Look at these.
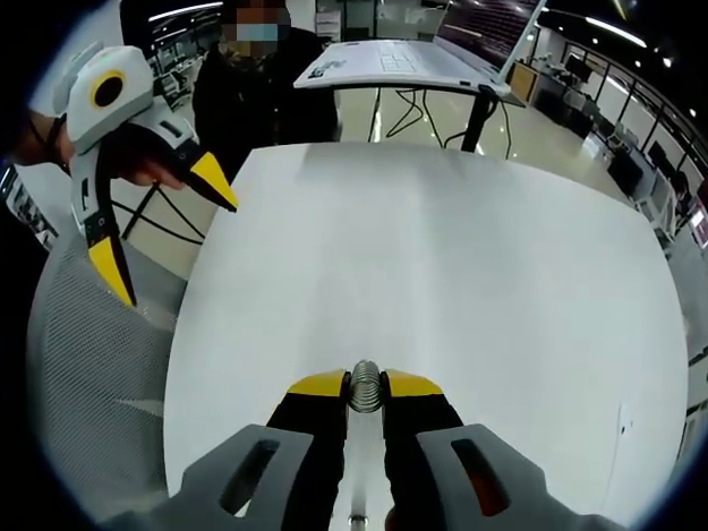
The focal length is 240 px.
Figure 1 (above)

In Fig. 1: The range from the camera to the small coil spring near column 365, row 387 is 4 inches.
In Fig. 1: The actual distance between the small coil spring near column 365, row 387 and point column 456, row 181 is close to 12 inches.
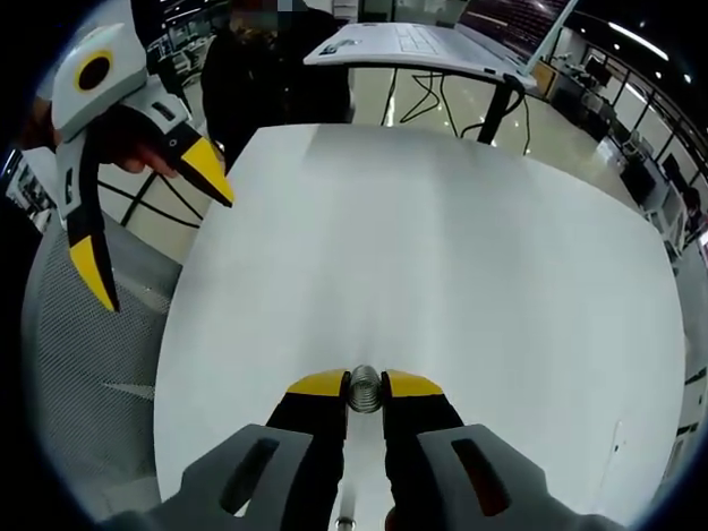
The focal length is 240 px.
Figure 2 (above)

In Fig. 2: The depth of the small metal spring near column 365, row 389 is 4 inches.
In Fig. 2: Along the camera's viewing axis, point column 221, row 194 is 5 inches out.
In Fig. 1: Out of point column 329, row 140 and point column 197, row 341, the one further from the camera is point column 329, row 140.
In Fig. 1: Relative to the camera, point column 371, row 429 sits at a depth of 6 inches.
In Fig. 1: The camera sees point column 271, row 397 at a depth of 7 inches.
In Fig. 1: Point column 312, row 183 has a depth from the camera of 12 inches.
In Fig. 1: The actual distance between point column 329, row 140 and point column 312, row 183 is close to 22 inches.
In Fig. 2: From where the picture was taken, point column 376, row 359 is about 7 inches away.
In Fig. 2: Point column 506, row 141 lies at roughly 65 inches from the camera.
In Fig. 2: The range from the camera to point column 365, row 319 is 8 inches.
